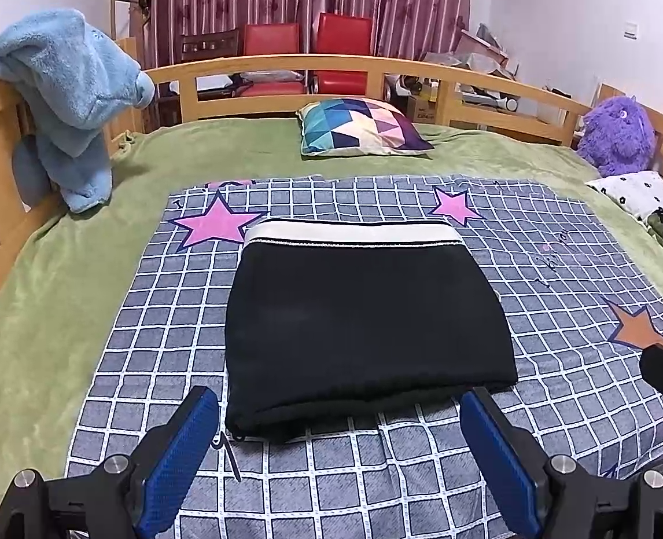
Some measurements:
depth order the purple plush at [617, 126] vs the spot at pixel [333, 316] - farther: purple plush at [617, 126]
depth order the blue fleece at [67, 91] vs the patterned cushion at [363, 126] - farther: patterned cushion
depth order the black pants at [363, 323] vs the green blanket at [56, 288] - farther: green blanket
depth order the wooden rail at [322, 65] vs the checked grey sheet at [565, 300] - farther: wooden rail
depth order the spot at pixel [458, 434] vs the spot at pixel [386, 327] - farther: spot at pixel [386, 327]
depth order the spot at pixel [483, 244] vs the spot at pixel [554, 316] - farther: spot at pixel [483, 244]
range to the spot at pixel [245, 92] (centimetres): 174.2
